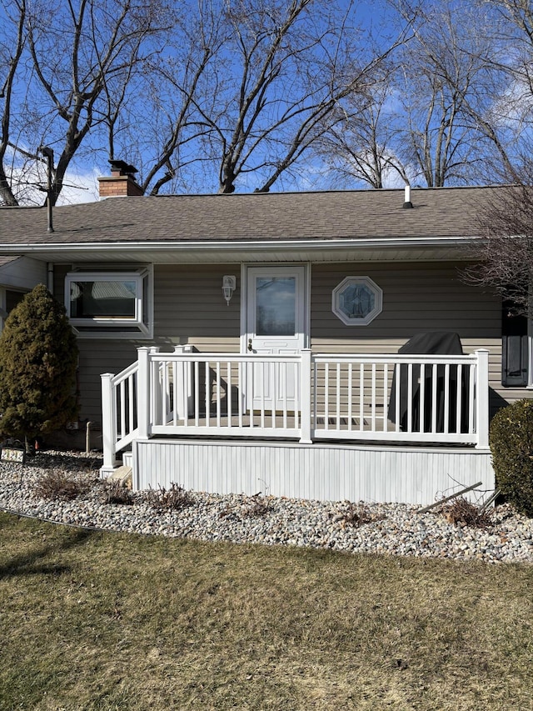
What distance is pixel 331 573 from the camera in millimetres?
3705

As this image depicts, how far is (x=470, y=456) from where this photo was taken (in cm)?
507

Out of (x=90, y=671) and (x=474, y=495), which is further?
(x=474, y=495)

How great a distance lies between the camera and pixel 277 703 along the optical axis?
7.84ft

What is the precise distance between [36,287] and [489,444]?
214 inches

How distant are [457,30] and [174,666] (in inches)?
802

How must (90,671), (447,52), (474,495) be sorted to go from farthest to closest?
(447,52)
(474,495)
(90,671)

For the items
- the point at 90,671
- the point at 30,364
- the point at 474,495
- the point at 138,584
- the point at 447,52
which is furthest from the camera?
the point at 447,52

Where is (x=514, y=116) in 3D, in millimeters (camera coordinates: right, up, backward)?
(7420, 7158, -15711)

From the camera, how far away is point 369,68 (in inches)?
706

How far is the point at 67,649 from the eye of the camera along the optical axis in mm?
2787

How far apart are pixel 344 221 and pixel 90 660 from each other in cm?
583

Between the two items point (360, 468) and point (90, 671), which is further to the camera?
point (360, 468)

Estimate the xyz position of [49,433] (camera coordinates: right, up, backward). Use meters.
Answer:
(-2.60, -0.93, -6.28)

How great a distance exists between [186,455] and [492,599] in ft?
10.3

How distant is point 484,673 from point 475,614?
592 mm

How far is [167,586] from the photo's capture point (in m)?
3.51

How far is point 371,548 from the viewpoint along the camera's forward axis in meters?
4.12

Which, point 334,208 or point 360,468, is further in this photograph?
point 334,208

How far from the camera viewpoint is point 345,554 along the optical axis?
13.2ft

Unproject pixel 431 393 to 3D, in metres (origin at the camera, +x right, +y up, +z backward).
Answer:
(1.74, -0.40, -5.51)

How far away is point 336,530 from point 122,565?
69.0 inches

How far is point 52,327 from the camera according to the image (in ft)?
20.6
